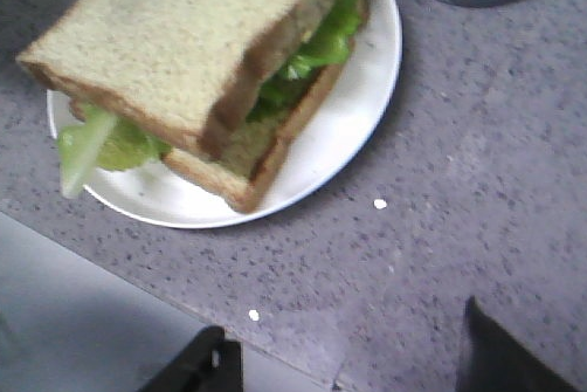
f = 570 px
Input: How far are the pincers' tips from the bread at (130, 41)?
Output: 0.189 m
